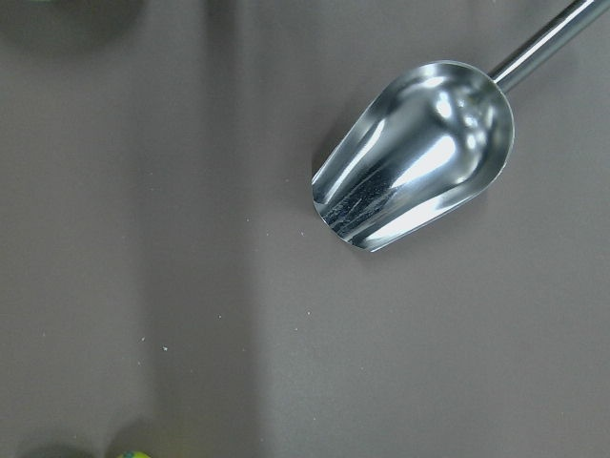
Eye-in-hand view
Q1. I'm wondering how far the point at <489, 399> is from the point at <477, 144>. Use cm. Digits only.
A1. 20.2

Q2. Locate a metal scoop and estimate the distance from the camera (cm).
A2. <415, 152>, 31.3 cm

